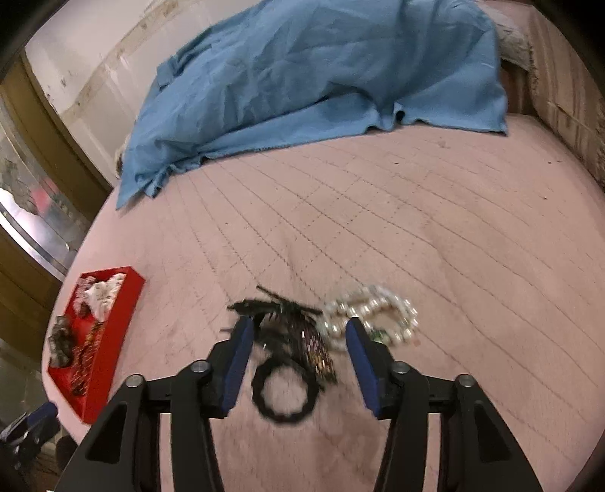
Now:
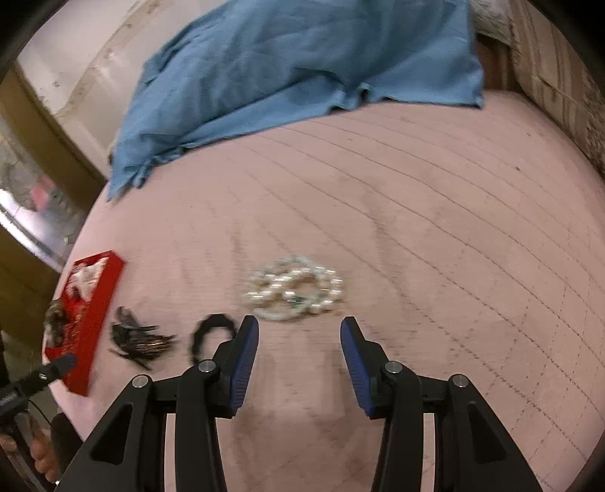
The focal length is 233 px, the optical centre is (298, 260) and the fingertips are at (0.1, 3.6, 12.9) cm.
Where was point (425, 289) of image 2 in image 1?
[493, 321]
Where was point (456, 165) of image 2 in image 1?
[497, 195]
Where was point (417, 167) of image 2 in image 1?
[464, 196]
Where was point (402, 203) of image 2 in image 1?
[458, 233]
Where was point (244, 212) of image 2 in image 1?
[294, 233]
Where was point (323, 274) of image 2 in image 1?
[403, 305]
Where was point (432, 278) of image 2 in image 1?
[497, 309]
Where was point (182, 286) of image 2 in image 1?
[228, 314]
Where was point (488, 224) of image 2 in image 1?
[532, 255]
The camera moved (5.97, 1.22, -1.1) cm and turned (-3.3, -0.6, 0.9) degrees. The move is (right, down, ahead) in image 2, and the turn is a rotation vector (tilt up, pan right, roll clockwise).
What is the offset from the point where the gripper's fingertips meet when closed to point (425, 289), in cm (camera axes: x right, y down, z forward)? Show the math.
In image 1: (493, 321)
Lens distortion: too large to triangulate
Estimated depth ≈ 14.3 cm
Right of the camera ≈ 8.7 cm
Down from the camera ≈ 2.0 cm
From the fingertips = (right, down, depth) - fingertips = (8.7, 2.0, 14.3) - (0.1, 3.6, 12.9) = (8.6, -1.6, 1.4) cm
Between the fingers? no
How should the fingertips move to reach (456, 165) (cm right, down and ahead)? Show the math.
In image 1: (497, 195)
Lens distortion: too large to triangulate
Estimated depth ≈ 18.5 cm
Right of the camera ≈ 16.3 cm
Down from the camera ≈ -9.9 cm
From the fingertips = (right, down, depth) - fingertips = (16.3, -9.9, 18.5) - (0.1, 3.6, 12.9) = (16.2, -13.5, 5.6) cm
Between the fingers? no
